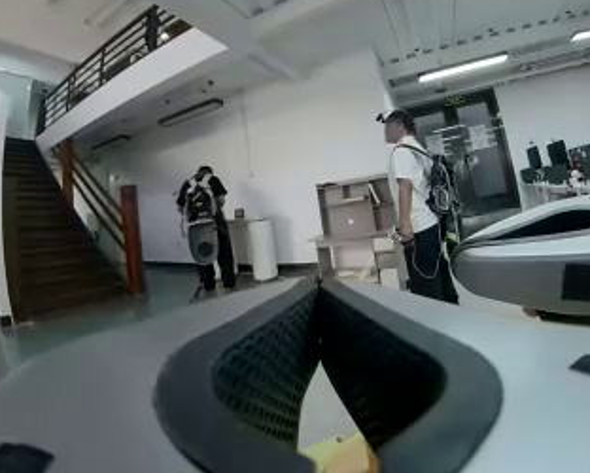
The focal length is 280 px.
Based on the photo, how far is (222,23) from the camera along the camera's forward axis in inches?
74.33

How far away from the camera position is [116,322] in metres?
2.541

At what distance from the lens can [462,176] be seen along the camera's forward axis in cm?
486.7

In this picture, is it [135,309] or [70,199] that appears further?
[70,199]

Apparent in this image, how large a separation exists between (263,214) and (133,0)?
18.718 feet

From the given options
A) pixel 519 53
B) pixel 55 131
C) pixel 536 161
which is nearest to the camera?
pixel 519 53

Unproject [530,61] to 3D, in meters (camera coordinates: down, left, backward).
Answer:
(-2.685, -4.061, -3.276)

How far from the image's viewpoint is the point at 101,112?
11.025 feet

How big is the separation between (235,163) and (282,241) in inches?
51.16

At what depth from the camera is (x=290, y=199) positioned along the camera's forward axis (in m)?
3.704

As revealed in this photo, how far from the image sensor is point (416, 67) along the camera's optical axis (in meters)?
3.312

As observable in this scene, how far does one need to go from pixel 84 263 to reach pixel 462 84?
6373mm

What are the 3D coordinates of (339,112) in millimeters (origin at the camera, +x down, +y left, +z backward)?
(-1468, -531, -3163)

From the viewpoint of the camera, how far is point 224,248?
3.382m

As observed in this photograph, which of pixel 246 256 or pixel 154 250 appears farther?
pixel 154 250

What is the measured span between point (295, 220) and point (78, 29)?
6892 mm

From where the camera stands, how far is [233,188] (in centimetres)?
410.1

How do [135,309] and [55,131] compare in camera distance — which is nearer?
[135,309]

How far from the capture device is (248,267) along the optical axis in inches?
162.28

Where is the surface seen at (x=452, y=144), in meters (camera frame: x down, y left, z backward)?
(-1.614, -3.041, -4.784)

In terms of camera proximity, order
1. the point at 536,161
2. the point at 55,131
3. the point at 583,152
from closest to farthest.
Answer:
the point at 583,152 → the point at 536,161 → the point at 55,131

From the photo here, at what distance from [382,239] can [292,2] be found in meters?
2.414

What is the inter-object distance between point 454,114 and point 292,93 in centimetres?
340.2
